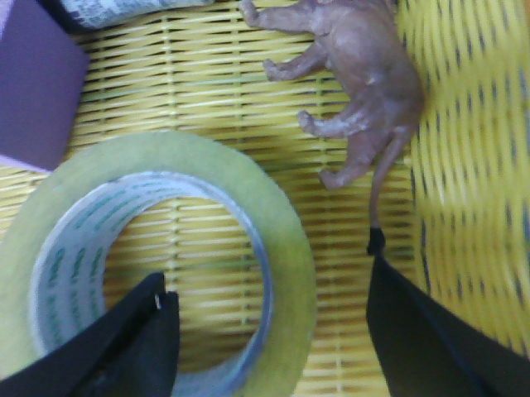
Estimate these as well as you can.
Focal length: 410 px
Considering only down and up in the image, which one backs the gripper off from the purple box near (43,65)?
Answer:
Down.
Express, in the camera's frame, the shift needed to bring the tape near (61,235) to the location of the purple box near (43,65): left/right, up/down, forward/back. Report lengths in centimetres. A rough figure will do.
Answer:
Left 2 cm, up 7 cm and forward 3 cm.
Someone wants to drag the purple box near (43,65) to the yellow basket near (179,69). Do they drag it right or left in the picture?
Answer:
Right.
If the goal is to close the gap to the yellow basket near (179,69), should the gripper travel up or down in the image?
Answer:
Up.
